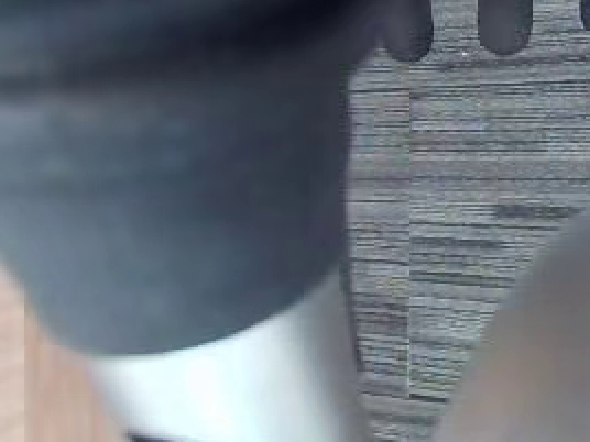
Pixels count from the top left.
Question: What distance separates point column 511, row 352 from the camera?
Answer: 10.8 centimeters

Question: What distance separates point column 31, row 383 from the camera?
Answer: 86.6 centimeters

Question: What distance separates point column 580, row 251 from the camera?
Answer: 12.0 centimeters

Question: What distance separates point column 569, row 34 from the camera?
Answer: 57.0 centimeters

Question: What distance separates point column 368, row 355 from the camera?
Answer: 71.2 centimeters

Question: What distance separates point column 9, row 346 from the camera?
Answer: 86.0 centimeters

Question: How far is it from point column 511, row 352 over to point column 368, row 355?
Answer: 61.8 centimeters

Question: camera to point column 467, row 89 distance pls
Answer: 63.0 centimeters

